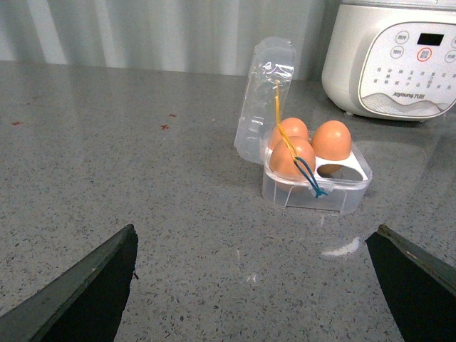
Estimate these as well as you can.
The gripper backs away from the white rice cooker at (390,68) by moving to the left.
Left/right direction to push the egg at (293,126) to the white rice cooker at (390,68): right.
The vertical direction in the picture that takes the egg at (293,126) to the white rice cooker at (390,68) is up.
